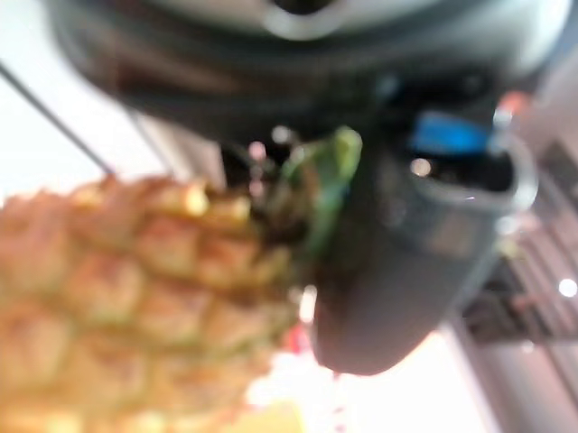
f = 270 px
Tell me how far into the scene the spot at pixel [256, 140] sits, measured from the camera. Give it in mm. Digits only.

65

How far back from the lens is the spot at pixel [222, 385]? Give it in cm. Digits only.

7

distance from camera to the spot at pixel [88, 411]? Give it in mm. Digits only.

59

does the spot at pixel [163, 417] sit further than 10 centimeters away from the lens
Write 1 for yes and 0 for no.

0

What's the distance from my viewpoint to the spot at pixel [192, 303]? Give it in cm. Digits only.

7

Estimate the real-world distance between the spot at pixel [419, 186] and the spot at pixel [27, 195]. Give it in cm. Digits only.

9

